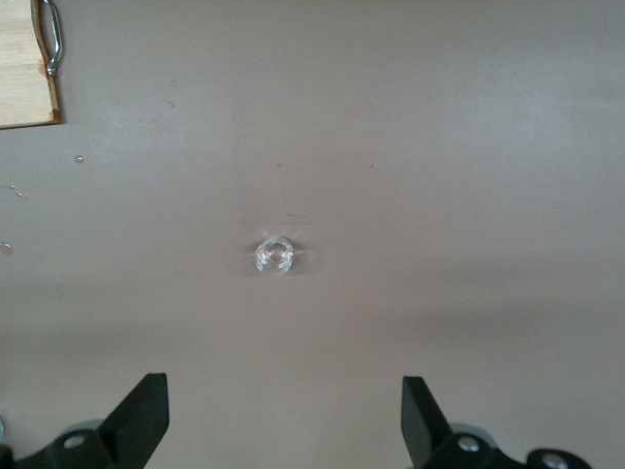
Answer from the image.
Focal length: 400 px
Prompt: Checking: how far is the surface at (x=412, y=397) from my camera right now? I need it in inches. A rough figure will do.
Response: 5 inches

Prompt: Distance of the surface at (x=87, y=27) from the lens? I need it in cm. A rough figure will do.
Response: 54 centimetres

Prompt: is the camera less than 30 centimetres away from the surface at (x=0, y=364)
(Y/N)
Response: N

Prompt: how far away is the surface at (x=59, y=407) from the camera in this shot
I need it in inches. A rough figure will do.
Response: 24 inches

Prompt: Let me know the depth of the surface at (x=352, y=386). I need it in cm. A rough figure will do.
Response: 61 centimetres

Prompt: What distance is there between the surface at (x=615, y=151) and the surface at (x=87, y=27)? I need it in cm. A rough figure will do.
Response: 75 centimetres

